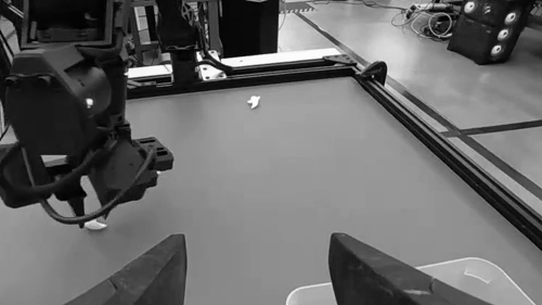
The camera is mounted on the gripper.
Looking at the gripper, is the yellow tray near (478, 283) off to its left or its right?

Right.

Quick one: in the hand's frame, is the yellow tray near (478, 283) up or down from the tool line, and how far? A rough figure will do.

Down 0.13 metres.

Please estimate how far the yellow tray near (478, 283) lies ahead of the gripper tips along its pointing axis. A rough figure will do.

0.17 metres.

